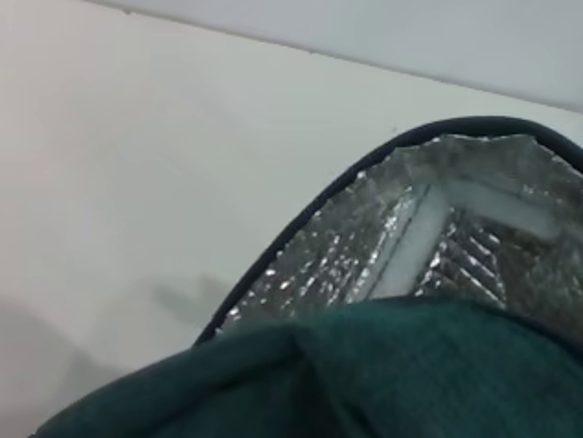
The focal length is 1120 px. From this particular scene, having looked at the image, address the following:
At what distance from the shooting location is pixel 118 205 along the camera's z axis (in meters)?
0.41

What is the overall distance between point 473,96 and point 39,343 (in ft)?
1.45

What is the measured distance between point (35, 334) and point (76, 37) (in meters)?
0.15

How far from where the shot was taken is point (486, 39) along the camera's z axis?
671 millimetres

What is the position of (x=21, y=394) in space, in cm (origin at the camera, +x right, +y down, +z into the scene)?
(-7.6, 5.0, 32.4)

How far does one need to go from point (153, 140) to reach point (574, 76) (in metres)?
0.43

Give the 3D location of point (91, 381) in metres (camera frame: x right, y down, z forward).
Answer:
(-0.061, 0.050, 0.345)

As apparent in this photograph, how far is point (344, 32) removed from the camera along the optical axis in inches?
23.24

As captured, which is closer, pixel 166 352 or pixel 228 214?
pixel 166 352

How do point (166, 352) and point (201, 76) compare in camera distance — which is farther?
point (201, 76)

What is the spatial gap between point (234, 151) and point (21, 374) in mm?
180

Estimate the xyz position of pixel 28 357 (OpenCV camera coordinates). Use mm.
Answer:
(-77, 41, 334)

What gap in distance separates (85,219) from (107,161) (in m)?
0.04

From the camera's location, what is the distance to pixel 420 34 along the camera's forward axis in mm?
629

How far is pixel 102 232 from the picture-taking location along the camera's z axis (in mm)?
391

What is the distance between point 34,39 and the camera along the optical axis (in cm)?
43.4

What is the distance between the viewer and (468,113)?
70.0 cm

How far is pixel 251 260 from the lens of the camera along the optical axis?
0.44 metres

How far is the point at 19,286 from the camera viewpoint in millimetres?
350

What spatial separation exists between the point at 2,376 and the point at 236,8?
0.25 m
